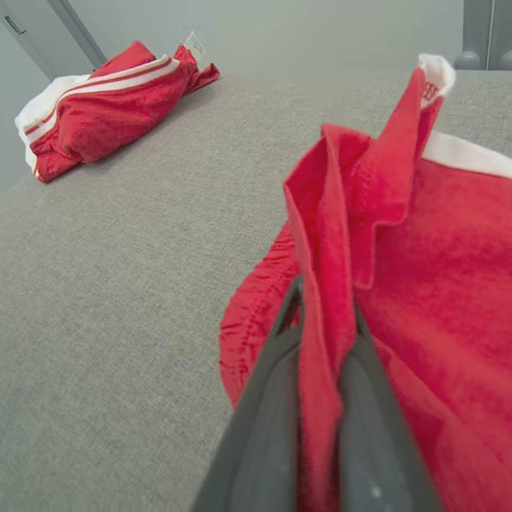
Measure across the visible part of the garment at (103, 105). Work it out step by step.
Actual span ≈ 18.7 cm
Opposite edges: (26, 144), (195, 60)
Span in the image = √((195 − 26)² + (144 − 60)²) = 189 px
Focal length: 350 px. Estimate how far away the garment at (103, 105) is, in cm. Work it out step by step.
Depth = focal length × actual span / span in the image = 350 × 18.7 / 189 = 34.6 cm
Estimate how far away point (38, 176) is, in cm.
36.0
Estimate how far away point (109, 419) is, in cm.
17.6
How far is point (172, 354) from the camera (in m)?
0.185
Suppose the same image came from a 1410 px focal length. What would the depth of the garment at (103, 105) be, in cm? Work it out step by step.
Depth = focal length × actual span / span in the image = 1410 × 18.7 / 189 = 139.5 cm
